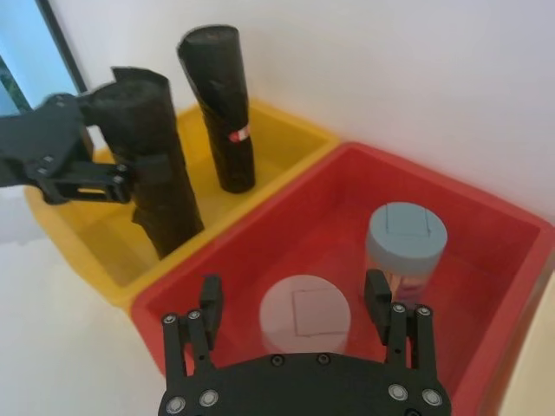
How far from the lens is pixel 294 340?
0.564 feet

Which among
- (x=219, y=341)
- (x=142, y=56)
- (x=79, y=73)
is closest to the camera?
(x=219, y=341)

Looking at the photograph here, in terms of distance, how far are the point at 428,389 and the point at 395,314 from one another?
4.6cm

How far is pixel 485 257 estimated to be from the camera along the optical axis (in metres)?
0.269

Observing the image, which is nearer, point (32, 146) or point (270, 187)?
point (32, 146)

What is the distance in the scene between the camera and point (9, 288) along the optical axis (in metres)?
0.298

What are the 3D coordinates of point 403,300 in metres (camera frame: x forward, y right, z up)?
(0.239, 0.087, -0.065)

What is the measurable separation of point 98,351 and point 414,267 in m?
0.234

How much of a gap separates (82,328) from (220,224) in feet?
0.462

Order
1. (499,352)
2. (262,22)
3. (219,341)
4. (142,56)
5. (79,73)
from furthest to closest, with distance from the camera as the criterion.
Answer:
(79,73) → (142,56) → (262,22) → (219,341) → (499,352)

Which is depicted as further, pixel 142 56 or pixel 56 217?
pixel 142 56

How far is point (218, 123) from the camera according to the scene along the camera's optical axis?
12.25 inches

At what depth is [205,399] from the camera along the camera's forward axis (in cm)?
9.9

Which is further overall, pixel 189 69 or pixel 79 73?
pixel 79 73

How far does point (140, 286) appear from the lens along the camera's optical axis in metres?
0.214

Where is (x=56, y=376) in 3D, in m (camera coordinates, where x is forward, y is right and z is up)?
(0.243, -0.160, -0.122)

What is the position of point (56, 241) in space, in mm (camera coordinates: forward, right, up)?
(244, -161, -24)

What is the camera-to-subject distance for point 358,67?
290mm

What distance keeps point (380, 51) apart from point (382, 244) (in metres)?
0.160

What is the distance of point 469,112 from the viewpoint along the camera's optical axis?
0.250 metres

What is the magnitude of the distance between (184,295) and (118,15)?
0.461 m

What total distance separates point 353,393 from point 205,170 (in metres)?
0.335

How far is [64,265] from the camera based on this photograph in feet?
1.019
